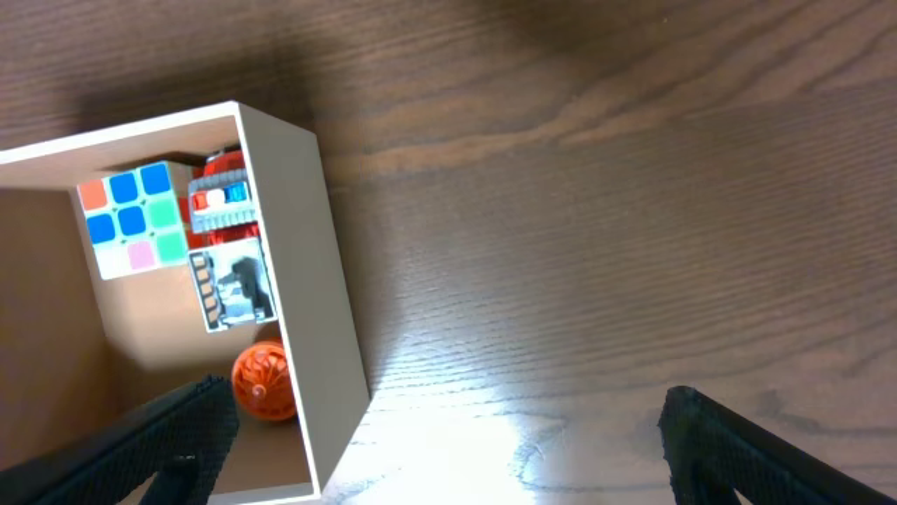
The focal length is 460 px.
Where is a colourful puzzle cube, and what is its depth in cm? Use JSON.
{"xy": [129, 201], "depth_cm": 25.1}
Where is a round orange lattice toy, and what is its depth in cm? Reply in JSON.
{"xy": [259, 376], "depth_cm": 27.9}
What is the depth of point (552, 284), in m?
0.294
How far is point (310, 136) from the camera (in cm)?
28.6
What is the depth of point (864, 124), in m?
0.269
